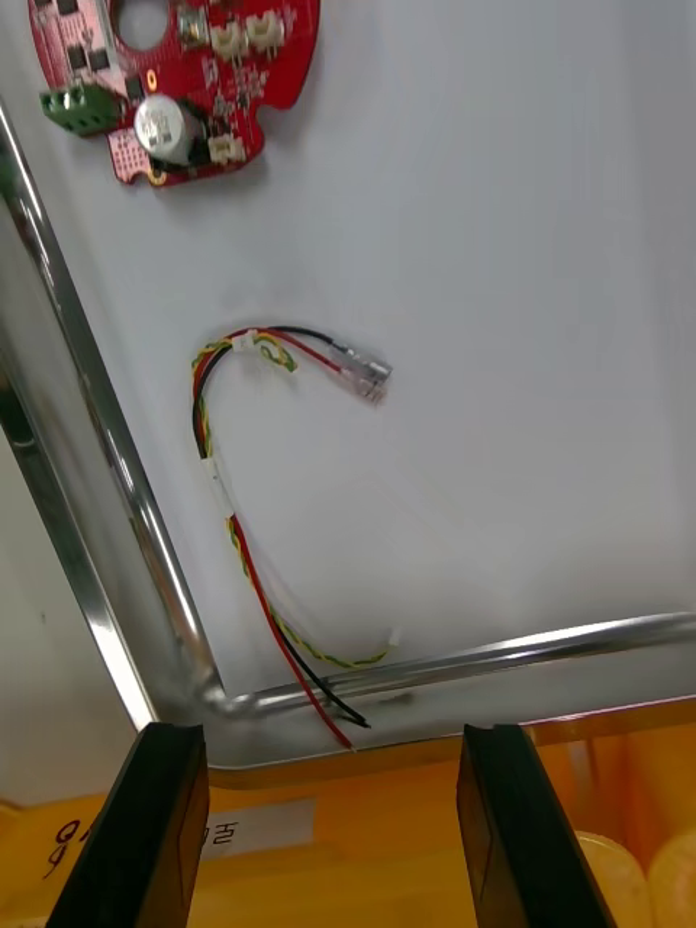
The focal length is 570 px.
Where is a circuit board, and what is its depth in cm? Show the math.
Pixel: (202, 97)
Edge pixels: (44, 93), (299, 93)
Span in the image = 299 - 44 = 255 px
Real span ≈ 7.5 cm
Depth = focal length * real span / span in the image = 570 * 7.5 / 255 = 16.8 cm
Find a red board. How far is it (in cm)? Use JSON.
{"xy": [232, 97], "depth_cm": 16.5}
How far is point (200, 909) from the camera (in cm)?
18.8
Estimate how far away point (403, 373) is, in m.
0.196
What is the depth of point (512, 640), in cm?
22.4
